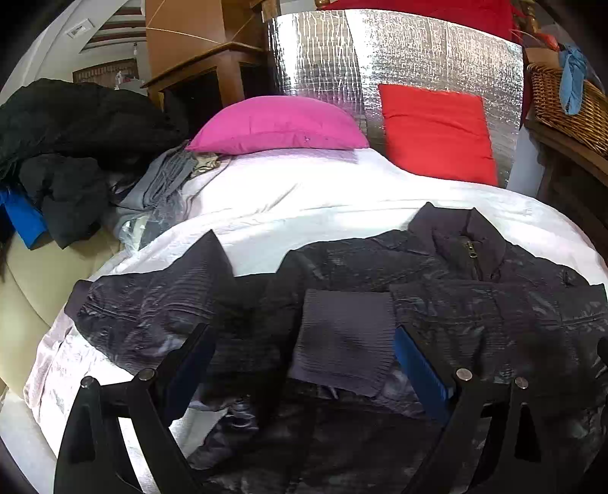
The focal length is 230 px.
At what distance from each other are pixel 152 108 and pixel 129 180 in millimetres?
225

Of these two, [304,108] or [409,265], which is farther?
[304,108]

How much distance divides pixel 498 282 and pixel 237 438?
0.348 m

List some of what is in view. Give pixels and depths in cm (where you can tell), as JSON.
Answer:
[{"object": "white bedspread", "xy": [304, 198], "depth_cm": 49.0}, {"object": "red cushion", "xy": [437, 133], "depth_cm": 60.7}, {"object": "pink pillow", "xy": [277, 125], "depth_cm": 45.0}, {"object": "dark quilted jacket", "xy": [456, 274]}]

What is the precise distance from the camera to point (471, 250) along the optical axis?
299mm

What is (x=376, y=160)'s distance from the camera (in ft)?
1.737

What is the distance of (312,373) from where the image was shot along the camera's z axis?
180 millimetres

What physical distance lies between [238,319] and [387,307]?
14.6cm

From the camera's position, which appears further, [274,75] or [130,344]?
[274,75]

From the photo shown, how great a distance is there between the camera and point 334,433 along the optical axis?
15.2cm

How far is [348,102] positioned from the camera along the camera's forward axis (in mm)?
732

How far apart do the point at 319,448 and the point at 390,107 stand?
912 millimetres

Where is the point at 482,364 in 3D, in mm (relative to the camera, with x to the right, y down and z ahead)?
(177, 105, 160)

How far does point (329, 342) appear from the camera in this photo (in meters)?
0.191

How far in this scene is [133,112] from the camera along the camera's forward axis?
376 mm

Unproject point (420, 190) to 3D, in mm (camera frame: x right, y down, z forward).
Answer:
(287, -164, 503)

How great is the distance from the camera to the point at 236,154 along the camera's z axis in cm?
50.6

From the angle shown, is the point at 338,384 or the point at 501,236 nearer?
the point at 338,384
